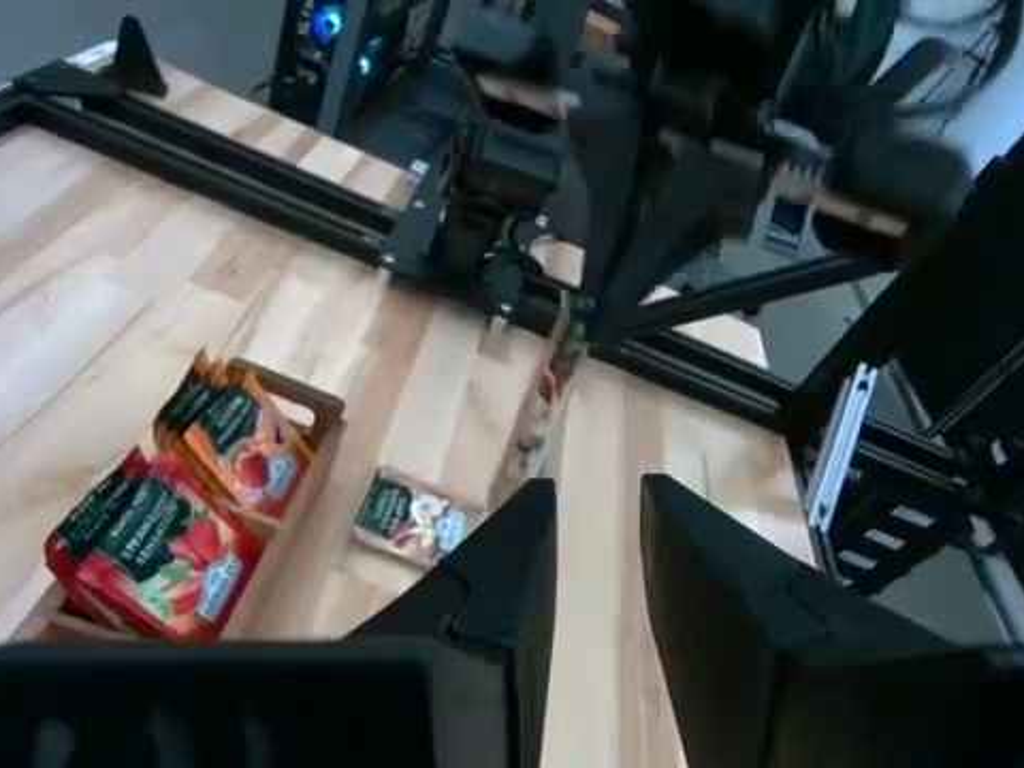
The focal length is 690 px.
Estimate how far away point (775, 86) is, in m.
0.232
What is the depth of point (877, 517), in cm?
73.8
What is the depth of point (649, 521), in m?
0.097
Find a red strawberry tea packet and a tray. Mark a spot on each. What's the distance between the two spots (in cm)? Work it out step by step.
Red strawberry tea packet: pixel (167, 566), depth ≈ 29.9 cm
Tray: pixel (54, 626), depth ≈ 27.5 cm
Difference across the image ≈ 3.8 cm
Depth difference = 29.9 − 27.5 = 2.4 cm
Straight-line distance = √(difference across the image² + depth difference²) = √(3.8² + 2.4²) = 4.5 cm
